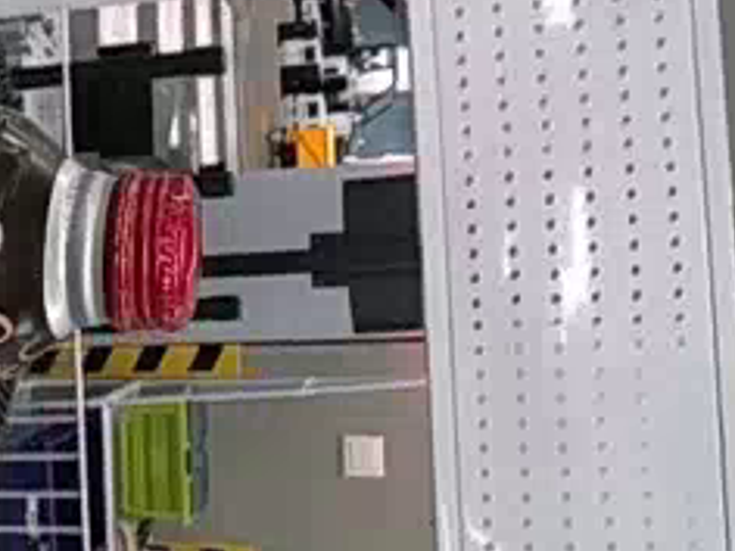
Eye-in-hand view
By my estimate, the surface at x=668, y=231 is 46.0 cm from the camera.
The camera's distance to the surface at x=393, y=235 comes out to 139.8 cm.
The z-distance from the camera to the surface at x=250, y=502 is 210.5 cm.
